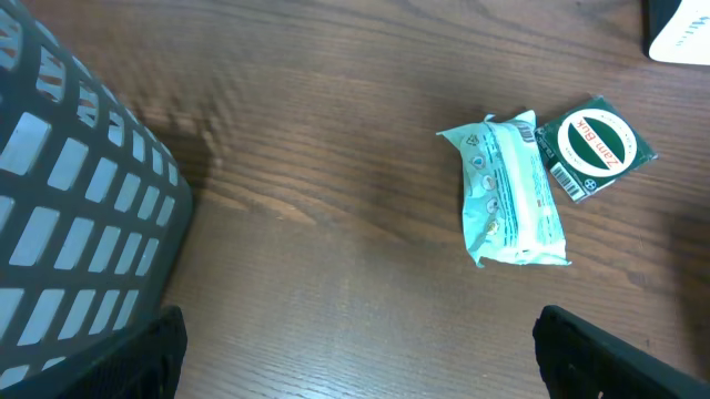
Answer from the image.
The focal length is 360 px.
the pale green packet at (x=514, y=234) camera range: 24.8 cm
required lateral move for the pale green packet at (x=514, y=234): right
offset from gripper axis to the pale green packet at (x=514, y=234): right by 10.8 cm; down by 5.8 cm
